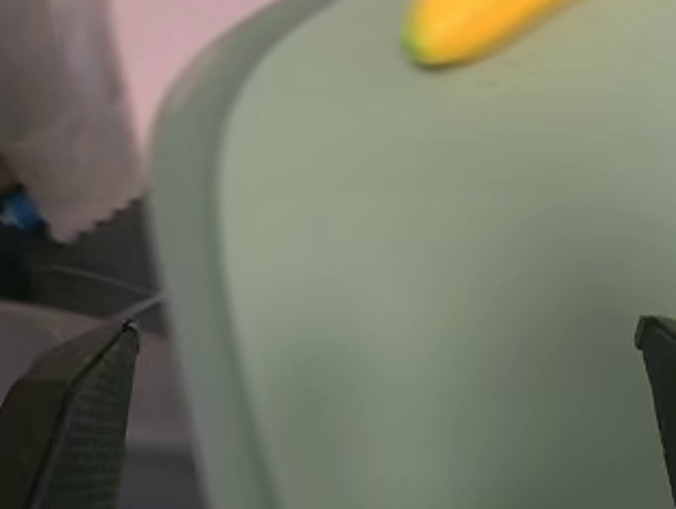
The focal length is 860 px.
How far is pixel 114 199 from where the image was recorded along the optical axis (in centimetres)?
120.8

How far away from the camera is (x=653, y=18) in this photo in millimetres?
261

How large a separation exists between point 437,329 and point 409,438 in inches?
1.20

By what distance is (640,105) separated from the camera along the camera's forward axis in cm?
24.3

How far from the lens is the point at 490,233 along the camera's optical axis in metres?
0.232

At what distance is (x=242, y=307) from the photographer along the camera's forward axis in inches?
9.50

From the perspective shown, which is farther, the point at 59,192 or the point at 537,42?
the point at 59,192

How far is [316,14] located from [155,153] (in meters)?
0.076

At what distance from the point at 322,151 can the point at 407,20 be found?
0.059 meters

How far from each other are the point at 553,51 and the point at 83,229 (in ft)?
3.350

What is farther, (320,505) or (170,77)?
(170,77)

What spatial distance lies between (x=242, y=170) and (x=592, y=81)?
10.9cm

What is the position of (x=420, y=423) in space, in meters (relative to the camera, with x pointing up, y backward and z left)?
(-0.041, -0.205, -0.020)

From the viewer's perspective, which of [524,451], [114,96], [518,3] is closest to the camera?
[524,451]

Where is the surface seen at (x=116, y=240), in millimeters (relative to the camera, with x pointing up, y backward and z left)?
(18, -1164, 303)

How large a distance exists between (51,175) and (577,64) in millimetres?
1010

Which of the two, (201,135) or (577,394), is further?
(201,135)

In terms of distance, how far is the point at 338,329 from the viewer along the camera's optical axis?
0.228 meters

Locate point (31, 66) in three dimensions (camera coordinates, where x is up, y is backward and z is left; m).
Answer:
(0.231, -1.054, 0.377)

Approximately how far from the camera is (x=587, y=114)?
24.7 cm

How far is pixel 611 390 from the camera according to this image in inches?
7.75

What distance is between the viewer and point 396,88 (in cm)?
27.5

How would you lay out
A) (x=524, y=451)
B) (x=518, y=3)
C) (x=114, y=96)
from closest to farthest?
(x=524, y=451) < (x=518, y=3) < (x=114, y=96)
